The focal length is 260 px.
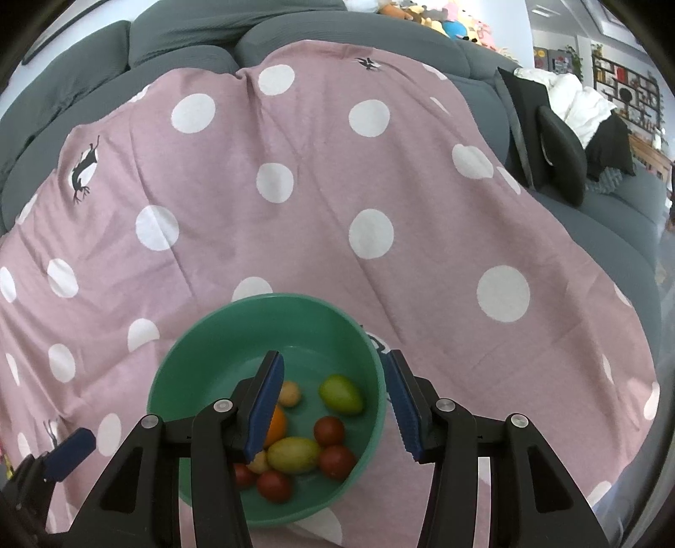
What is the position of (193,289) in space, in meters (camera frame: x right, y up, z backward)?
(-0.222, -0.001, -0.361)

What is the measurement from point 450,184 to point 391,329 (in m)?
0.211

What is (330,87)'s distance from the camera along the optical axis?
1.085 feet

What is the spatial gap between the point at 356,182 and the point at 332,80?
196 mm

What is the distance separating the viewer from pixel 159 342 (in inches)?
11.42

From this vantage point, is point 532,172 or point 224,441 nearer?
point 224,441

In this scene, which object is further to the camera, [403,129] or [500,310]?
[403,129]

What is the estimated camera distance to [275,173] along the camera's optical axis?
1.241 ft

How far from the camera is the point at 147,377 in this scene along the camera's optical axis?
26.8 cm

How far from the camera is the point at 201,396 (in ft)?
0.765

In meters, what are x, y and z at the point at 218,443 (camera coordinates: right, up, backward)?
(-0.033, -0.043, -0.057)

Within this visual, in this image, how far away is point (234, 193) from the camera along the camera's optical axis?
34.9 centimetres

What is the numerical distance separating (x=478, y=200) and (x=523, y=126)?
52.0 centimetres

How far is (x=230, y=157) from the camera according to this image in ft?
1.061

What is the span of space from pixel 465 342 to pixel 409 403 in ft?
0.748

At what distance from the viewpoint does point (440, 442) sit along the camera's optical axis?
62 millimetres

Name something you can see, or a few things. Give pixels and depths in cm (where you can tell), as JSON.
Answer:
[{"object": "grey sofa", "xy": [190, 46]}, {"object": "yellow-green fruit", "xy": [293, 455], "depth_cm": 17.3}, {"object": "black cushion", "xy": [561, 154]}]

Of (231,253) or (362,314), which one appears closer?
(362,314)
